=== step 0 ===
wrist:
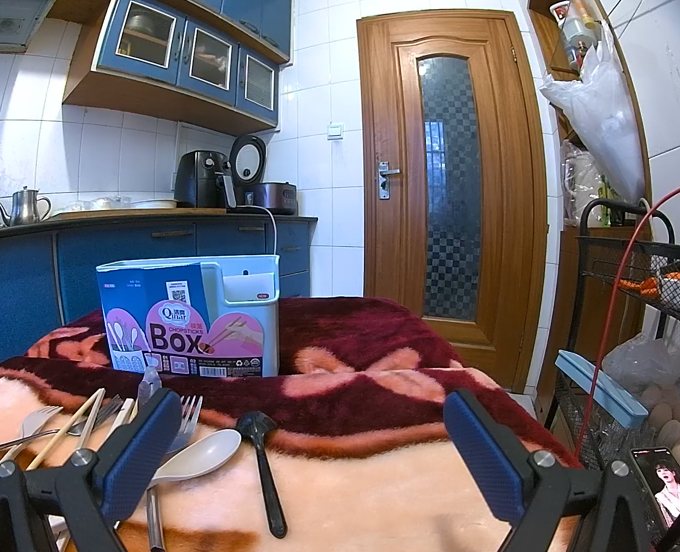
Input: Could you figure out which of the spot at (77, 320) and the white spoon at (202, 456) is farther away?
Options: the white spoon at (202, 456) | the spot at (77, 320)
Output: the spot at (77, 320)
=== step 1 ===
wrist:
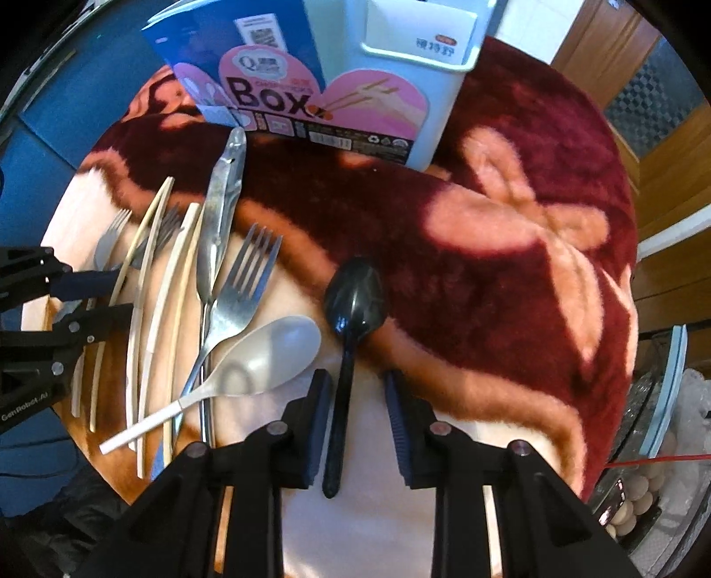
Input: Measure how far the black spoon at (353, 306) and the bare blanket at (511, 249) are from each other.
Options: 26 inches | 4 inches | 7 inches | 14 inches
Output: 4 inches
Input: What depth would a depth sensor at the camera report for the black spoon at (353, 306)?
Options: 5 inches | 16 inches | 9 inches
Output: 5 inches
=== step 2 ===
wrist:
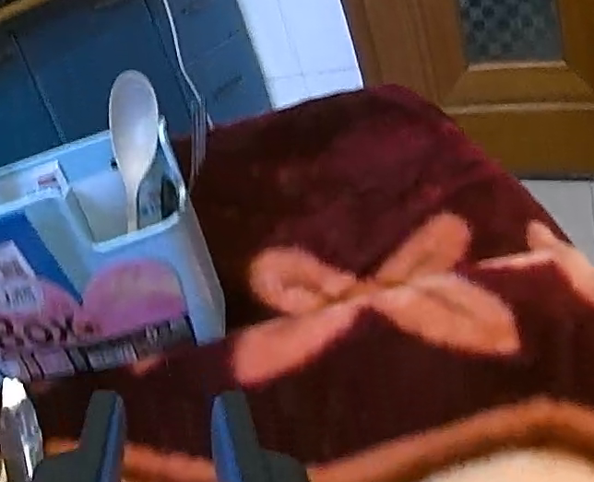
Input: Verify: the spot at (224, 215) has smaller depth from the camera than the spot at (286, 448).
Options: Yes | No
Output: No
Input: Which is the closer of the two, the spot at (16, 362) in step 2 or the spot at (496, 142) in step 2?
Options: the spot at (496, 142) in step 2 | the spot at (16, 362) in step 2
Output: the spot at (16, 362) in step 2
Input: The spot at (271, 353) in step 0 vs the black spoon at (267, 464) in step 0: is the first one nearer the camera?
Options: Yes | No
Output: No
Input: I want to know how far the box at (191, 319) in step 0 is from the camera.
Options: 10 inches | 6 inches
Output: 10 inches
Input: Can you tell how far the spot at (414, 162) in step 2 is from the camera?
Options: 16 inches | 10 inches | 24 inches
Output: 16 inches
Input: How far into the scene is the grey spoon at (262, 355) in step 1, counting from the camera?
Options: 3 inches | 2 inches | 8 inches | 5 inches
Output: 5 inches
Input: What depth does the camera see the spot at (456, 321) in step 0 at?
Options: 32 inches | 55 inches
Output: 55 inches
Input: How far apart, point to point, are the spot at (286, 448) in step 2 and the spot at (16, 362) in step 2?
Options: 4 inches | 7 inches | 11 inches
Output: 7 inches
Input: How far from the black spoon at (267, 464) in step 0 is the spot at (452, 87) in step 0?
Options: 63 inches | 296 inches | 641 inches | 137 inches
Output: 63 inches
